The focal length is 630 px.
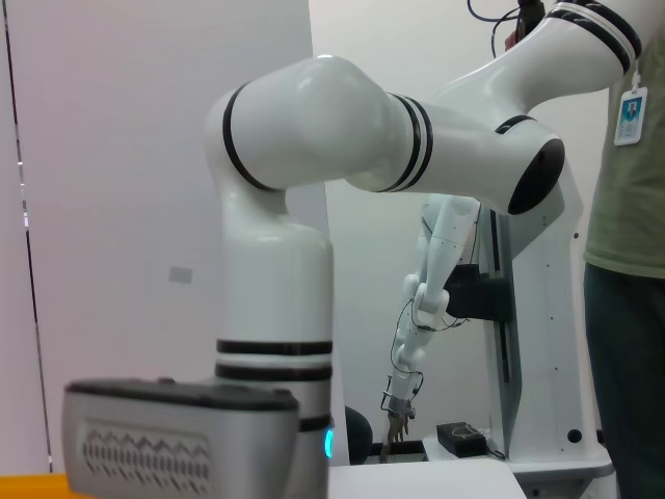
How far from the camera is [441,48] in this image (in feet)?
8.533

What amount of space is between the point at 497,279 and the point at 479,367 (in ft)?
2.570

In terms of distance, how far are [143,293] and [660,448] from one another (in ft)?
3.214

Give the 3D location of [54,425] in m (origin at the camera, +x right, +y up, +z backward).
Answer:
(-0.363, -0.233, -0.857)

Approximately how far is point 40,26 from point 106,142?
6.91 inches

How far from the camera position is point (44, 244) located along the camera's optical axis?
0.848 metres

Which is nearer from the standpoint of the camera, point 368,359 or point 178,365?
point 178,365

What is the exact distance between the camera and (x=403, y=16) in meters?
2.596

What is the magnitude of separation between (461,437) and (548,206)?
793 mm

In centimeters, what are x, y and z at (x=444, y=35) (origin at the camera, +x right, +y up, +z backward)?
(48.4, 88.3, -259.6)

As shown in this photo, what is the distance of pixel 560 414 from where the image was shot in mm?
2011

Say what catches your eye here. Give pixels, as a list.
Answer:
- person (623, 208)

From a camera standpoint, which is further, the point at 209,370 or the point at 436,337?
the point at 436,337

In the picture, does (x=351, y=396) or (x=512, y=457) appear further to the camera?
(x=351, y=396)

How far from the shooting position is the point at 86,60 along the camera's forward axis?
0.841m

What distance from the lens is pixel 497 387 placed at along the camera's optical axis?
6.842ft

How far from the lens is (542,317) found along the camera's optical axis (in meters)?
1.996

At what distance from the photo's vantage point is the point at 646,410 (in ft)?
3.965
